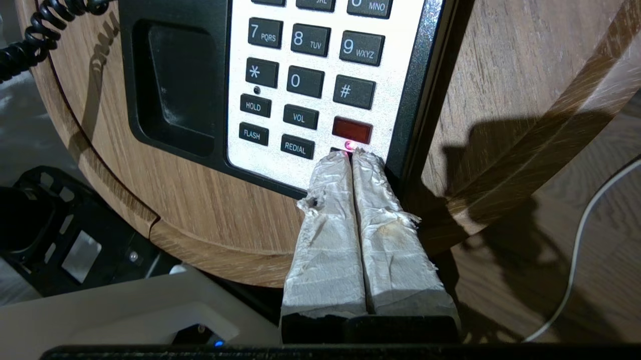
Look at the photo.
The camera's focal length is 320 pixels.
Say the depth of the dark grey rectangular keys seen at (310, 40). -> around 119 mm
Say the depth of the surface at (380, 100). -> around 115 mm
Say the depth of the red button seen at (352, 129). -> around 123 mm
Say the depth of the surface at (257, 166). -> around 150 mm
Say the depth of the surface at (80, 190). -> around 463 mm
Say the depth of the surface at (167, 262). -> around 400 mm
